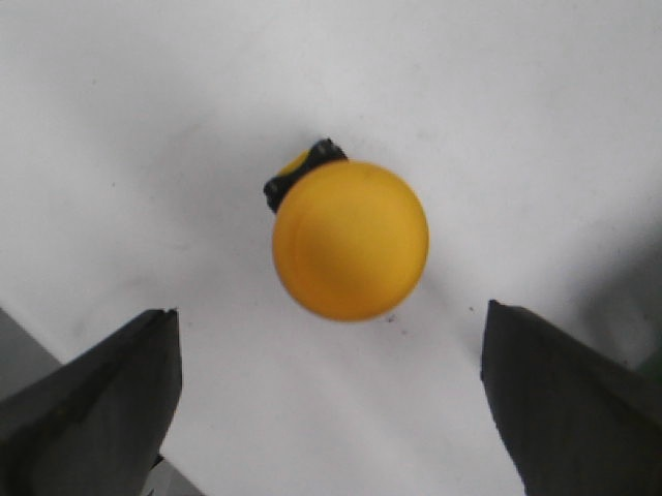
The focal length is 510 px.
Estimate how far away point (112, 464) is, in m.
0.082
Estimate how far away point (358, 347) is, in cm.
20.7
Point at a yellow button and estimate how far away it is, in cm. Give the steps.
Position in the image: (350, 229)
Endpoints: (350, 161), (350, 319)
Apparent size = 319 - 161 = 158 px
Real size: about 3.8 cm
Depth = focal length * real size / apparent size = 510 * 3.8 / 158 = 12.3 cm
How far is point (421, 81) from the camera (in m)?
0.190
